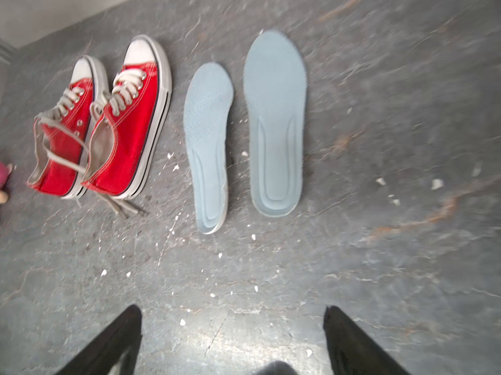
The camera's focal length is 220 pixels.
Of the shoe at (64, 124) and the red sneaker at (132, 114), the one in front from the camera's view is the red sneaker.
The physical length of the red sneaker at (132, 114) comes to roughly 24 cm.
